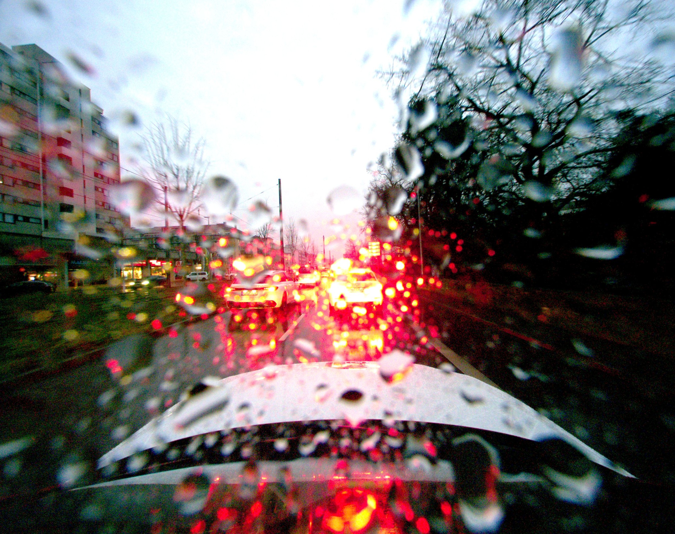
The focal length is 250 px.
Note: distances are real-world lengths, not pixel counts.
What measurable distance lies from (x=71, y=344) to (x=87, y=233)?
53.1m

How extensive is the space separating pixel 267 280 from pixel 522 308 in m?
7.22

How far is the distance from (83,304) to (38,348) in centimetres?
1025

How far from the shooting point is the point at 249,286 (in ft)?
25.7

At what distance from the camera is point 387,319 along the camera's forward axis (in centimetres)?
775

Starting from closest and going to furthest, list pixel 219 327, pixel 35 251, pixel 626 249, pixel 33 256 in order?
1. pixel 626 249
2. pixel 219 327
3. pixel 35 251
4. pixel 33 256

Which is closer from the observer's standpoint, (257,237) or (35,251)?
(257,237)

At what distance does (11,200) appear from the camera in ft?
124

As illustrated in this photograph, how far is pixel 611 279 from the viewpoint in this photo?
6.46 metres

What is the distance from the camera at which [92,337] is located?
17.7 ft

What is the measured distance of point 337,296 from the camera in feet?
25.9

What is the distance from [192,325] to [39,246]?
3992cm

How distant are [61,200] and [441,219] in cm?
6100

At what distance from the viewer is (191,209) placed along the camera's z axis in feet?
31.1

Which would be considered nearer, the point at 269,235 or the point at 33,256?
the point at 269,235

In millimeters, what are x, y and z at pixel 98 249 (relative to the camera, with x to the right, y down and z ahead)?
(-36198, -2392, 37426)

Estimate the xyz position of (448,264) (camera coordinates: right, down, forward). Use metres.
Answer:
(5.73, -0.05, 13.59)

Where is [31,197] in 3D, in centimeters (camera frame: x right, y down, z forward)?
(-4952, -1069, 4029)

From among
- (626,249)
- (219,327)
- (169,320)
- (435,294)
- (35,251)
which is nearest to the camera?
(626,249)

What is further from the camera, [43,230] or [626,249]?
[43,230]

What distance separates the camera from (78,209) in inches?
1773

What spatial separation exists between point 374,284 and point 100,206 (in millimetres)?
67878

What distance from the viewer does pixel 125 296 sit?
16.0m
